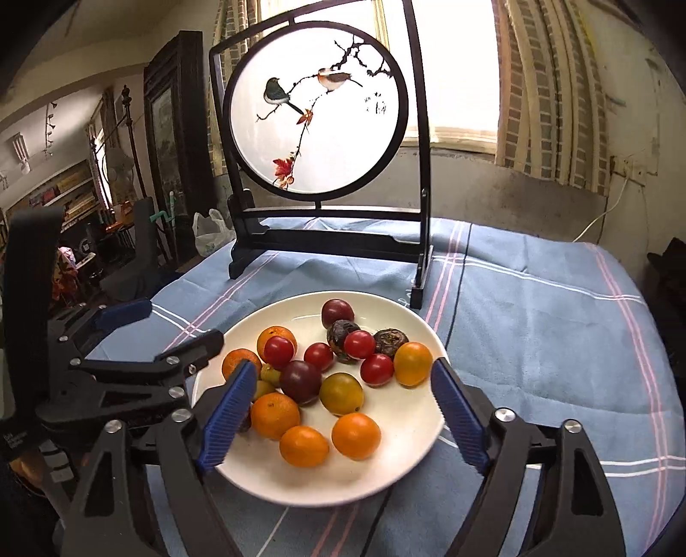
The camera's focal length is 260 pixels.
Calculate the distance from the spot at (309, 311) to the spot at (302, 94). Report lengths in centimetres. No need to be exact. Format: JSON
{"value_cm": 31}
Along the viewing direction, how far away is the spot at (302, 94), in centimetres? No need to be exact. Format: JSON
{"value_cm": 30}
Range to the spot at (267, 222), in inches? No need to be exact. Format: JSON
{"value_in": 26}
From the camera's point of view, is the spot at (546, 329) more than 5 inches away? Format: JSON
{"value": true}
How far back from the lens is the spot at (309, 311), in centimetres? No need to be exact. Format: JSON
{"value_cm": 33}
